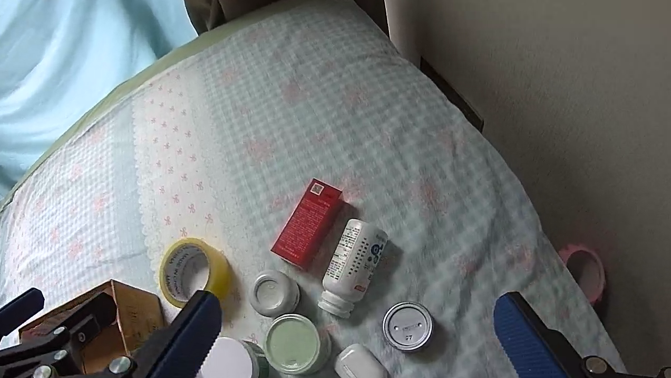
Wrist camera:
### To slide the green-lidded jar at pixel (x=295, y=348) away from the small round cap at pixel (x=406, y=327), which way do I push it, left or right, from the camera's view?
Left

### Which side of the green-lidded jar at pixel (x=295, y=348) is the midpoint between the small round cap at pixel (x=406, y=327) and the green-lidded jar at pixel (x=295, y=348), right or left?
Right

